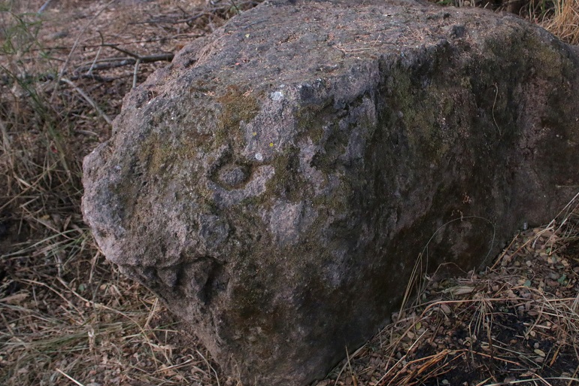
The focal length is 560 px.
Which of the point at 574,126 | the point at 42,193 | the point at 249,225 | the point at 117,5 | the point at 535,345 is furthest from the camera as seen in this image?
the point at 117,5

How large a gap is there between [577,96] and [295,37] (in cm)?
107

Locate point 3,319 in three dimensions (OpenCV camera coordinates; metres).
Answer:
(-1.11, 0.49, 2.21)

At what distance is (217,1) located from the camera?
377 centimetres

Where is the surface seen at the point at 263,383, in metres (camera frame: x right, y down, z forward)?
(-0.08, 0.57, 1.72)

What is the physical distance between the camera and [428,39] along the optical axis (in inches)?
72.4

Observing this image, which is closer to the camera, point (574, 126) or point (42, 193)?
point (574, 126)

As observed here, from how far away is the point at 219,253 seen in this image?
58.2 inches

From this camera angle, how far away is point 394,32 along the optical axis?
1.90 metres

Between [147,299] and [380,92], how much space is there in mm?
1170

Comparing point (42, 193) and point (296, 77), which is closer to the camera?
point (296, 77)

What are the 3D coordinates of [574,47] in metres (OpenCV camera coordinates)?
(1.10, -0.56, 2.17)

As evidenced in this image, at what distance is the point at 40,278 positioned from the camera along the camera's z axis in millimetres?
2357

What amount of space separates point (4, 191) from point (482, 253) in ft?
6.78

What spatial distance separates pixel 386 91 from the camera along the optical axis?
168cm

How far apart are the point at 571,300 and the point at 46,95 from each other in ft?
8.26

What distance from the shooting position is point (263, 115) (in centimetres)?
154

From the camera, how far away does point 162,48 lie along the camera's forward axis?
3424mm

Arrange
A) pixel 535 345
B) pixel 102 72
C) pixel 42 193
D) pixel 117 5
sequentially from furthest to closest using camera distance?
pixel 117 5 > pixel 102 72 > pixel 42 193 > pixel 535 345

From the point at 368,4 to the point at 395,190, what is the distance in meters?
0.99

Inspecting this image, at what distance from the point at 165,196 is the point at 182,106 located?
10.6 inches

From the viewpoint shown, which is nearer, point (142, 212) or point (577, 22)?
point (142, 212)

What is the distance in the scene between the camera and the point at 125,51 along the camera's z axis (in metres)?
2.80
